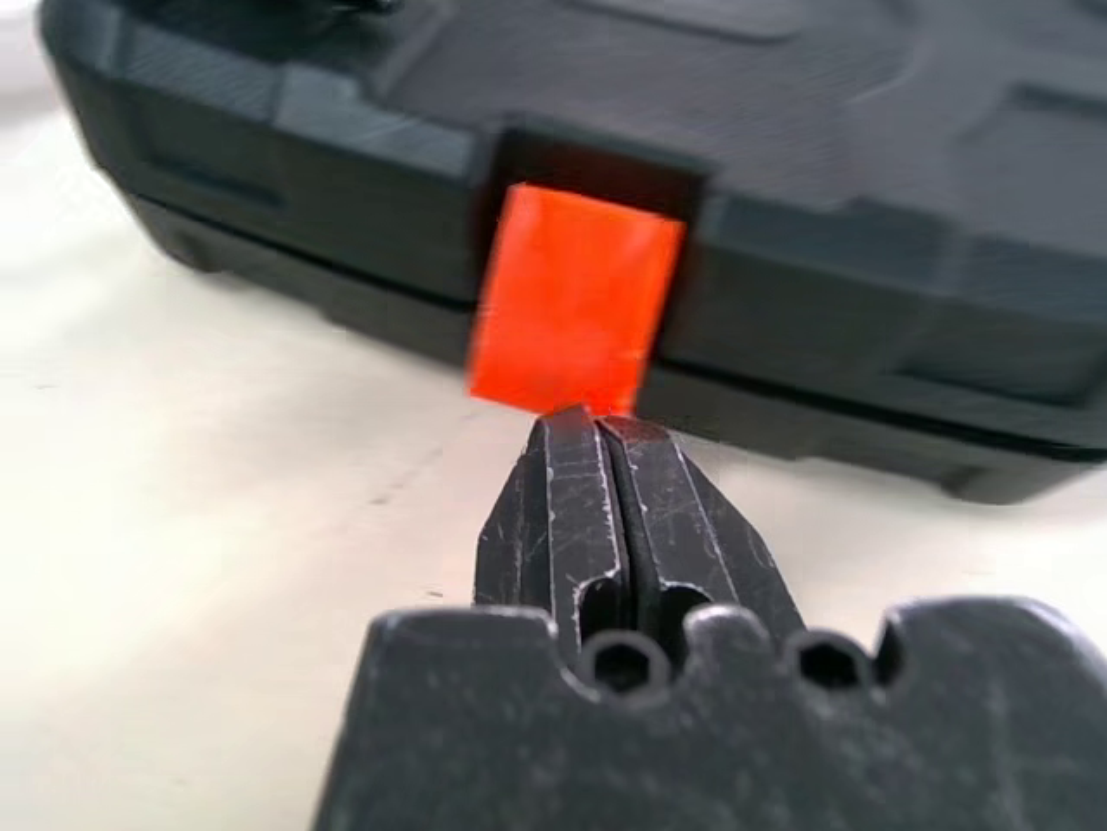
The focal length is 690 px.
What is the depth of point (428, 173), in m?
0.105
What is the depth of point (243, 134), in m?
0.116
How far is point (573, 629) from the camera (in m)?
0.057
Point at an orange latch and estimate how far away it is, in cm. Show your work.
Position in the image: (575, 322)
Edge pixels: (482, 284), (656, 329)
Span in pixels = sqrt((656 - 482)^2 + (329 - 284)^2) = 180 px
Actual span: about 2.8 cm
Depth = focal length * actual span / span in pixels = 690 * 2.8 / 180 = 10.7 cm
